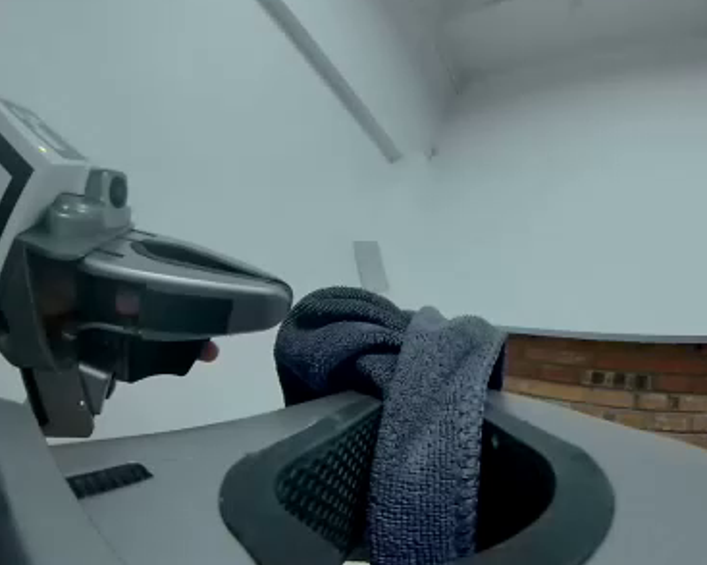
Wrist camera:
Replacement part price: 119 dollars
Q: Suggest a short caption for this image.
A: Blue cloth beside a grey robotic device
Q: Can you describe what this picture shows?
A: A dark blue cloth hangs over a dark-rimmed opening in a grey surface, with a grey mechanical device on the left and white walls and some brickwork behind.
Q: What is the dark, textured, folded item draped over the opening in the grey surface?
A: A dark blue cloth
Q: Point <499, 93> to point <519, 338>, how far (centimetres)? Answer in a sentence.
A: A straight line from point <499, 93> to point <519, 338> would be 156.9 centimeters long.
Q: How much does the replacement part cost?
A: The replacement part costs 119 dollars.
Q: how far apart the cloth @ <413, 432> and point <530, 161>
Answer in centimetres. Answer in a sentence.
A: As the crow flies, the cloth @ <413, 432> to point <530, 161> is 143.4 centimeters.
